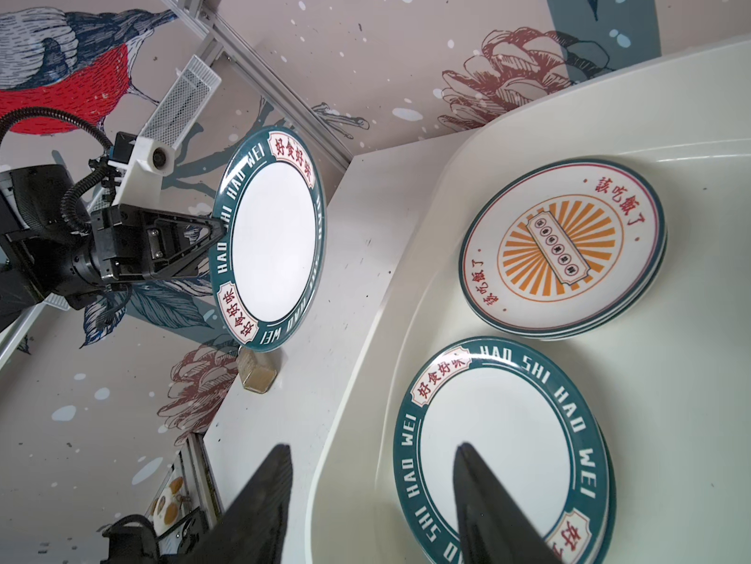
Along the gripper's pointing direction, how far is the fingertip plane from the green-rimmed plate @ (265, 261)?
Answer: 20.5 centimetres.
How far must I translate sideways so my jaws align with the green-rimmed plate @ (265, 261)?
Answer: 9.9 centimetres to the left.
